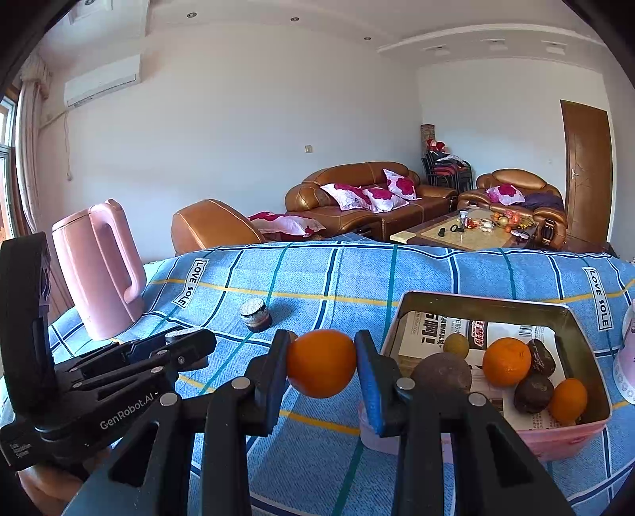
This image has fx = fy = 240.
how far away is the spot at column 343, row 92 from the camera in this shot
250.8 centimeters

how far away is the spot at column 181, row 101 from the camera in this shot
156.3 centimeters

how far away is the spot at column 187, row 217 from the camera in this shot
111.4 centimeters

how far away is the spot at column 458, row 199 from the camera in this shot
280.1 centimeters

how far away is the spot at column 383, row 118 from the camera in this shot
297.8 centimeters

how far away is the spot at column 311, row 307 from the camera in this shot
30.2 centimeters

